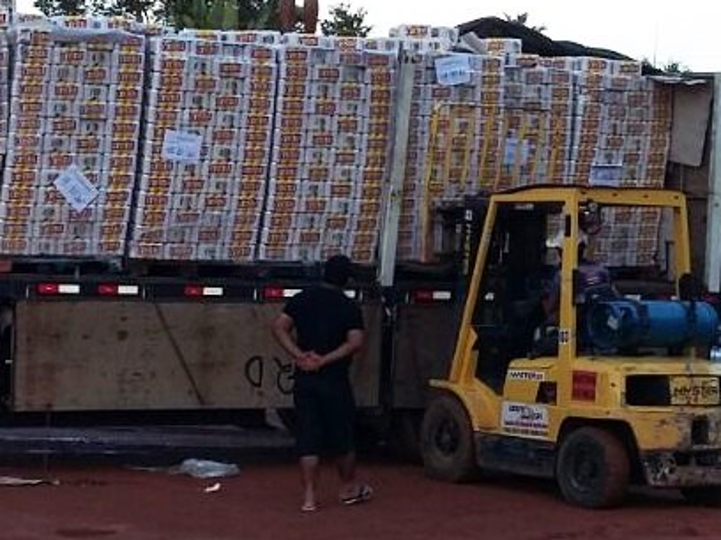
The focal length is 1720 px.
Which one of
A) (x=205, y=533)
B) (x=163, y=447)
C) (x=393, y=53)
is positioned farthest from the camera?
(x=163, y=447)

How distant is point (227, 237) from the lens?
13.1 metres

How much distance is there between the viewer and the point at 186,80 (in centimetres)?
1265

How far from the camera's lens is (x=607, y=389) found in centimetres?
1150

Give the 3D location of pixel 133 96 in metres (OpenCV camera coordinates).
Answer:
(-1.65, -1.26, 12.50)

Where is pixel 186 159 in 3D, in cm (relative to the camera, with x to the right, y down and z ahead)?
(-129, -82, 1275)

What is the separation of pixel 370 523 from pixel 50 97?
386cm

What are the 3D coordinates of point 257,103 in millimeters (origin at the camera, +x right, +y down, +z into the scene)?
(-773, -1248, 12863)

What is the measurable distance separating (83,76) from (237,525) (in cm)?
356

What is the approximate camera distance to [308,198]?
13231 mm

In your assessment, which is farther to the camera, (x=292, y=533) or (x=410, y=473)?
(x=410, y=473)

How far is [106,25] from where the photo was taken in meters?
12.5

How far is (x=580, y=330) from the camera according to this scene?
11881mm

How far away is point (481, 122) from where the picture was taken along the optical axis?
13.5 meters

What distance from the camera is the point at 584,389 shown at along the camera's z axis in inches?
460

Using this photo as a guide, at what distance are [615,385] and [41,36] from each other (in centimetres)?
470

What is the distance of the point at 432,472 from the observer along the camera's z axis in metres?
13.2

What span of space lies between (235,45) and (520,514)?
4.07 metres

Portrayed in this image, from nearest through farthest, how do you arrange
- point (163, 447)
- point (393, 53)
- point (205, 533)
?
point (205, 533) < point (393, 53) < point (163, 447)

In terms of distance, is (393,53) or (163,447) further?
(163,447)

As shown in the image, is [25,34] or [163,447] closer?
[25,34]

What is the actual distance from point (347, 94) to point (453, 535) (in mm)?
3948

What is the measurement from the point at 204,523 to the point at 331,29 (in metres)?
25.9
